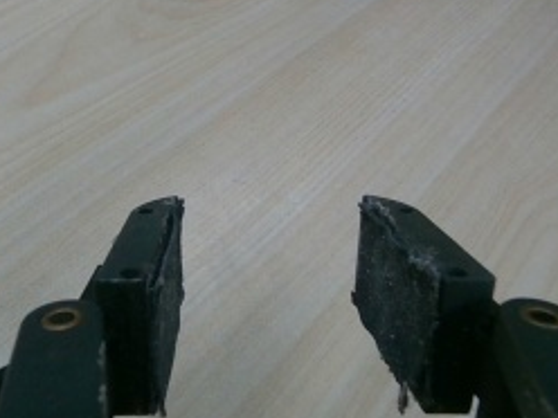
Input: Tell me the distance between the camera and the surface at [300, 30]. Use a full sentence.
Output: Judging by eye, the surface at [300, 30] is 23.2 cm from the camera.
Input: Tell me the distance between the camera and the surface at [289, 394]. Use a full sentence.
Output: Judging by eye, the surface at [289, 394] is 14.5 cm from the camera.
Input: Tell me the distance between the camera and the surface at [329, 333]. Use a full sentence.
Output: Judging by eye, the surface at [329, 333] is 15.7 cm from the camera.
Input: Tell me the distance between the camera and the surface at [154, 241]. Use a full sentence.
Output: Judging by eye, the surface at [154, 241] is 8.3 cm from the camera.
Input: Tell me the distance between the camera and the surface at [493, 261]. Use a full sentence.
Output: Judging by eye, the surface at [493, 261] is 18.5 cm from the camera.
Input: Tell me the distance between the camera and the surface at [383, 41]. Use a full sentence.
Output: Judging by eye, the surface at [383, 41] is 24.0 cm from the camera.
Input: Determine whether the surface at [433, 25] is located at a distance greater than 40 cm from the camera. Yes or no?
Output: no
